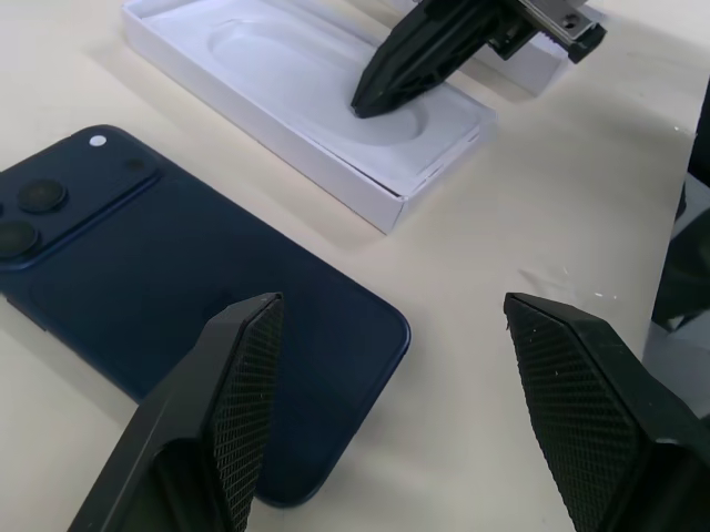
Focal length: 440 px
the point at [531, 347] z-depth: 3.6 inches
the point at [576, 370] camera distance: 2.8 inches
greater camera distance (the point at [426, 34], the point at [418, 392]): the point at [426, 34]
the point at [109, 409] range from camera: 5.1 inches
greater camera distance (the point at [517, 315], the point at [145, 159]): the point at [145, 159]
